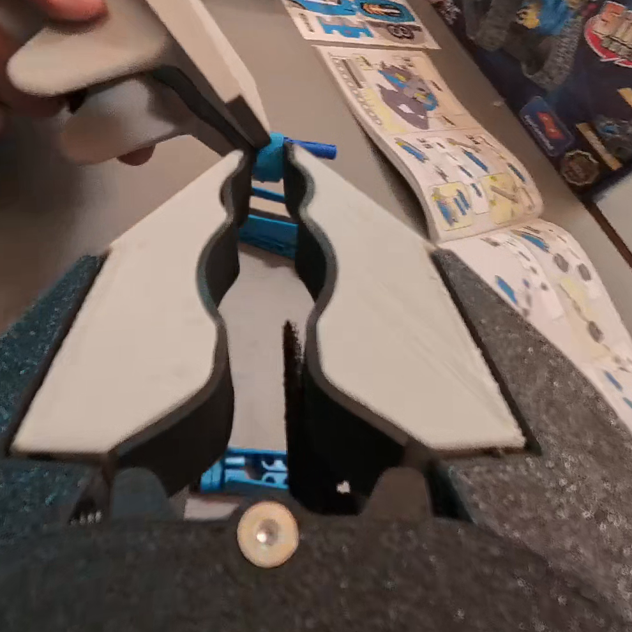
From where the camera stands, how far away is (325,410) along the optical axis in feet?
0.248

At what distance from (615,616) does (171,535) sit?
41mm

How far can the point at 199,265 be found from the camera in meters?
0.090

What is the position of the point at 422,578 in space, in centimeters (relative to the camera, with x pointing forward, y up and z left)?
(5.6, -2.3, -0.9)

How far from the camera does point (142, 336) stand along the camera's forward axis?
0.258ft

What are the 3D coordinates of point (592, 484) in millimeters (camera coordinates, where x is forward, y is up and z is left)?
(68, -18, -31)

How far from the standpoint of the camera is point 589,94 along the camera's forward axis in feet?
1.376

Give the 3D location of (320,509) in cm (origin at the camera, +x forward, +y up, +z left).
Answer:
(23.2, -7.4, 0.0)

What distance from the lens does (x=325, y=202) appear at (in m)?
0.107

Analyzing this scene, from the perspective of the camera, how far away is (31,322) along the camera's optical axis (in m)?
0.079

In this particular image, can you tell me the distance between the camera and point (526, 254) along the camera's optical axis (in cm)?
36.3

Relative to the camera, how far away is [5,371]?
7.3cm

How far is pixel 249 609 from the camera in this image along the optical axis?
5.3 cm
